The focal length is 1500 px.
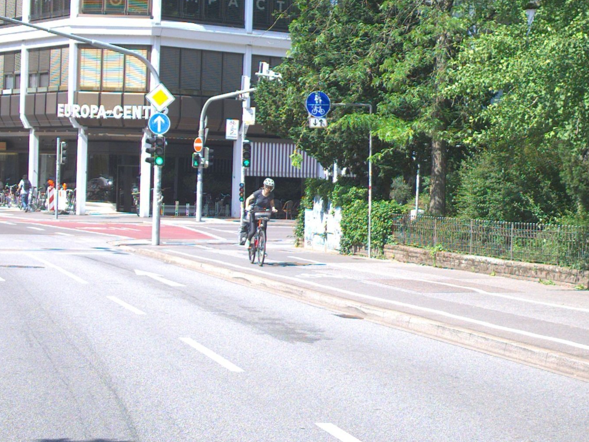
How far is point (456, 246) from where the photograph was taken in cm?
3065

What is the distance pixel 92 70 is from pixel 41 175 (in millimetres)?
5912

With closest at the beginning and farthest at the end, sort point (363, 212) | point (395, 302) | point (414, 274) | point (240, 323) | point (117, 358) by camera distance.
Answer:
1. point (117, 358)
2. point (240, 323)
3. point (395, 302)
4. point (414, 274)
5. point (363, 212)

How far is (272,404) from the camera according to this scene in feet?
36.3

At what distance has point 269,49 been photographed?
2621 inches

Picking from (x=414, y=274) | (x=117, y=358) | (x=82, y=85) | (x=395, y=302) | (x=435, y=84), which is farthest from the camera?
(x=82, y=85)

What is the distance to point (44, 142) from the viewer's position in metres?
68.5

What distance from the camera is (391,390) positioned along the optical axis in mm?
12083

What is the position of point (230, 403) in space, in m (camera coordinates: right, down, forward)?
(-0.47, 1.33, 11.02)

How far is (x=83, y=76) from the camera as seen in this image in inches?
2530

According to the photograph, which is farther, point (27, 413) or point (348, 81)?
point (348, 81)

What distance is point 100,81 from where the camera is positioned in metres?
64.1

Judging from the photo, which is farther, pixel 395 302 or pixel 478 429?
pixel 395 302

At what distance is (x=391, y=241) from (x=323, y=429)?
948 inches

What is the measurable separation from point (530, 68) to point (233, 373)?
10.9m

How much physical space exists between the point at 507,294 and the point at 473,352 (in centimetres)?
725

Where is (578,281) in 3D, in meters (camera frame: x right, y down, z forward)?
(4.68, 0.99, 24.52)

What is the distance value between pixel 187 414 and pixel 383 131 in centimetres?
2440

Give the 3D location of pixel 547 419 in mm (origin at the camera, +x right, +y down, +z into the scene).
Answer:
(1836, 1426, 10814)

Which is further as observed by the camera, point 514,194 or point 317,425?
point 514,194

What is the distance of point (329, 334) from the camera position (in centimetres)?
1685

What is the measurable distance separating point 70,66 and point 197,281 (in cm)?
4136

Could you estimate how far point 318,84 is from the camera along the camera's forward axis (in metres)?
36.9
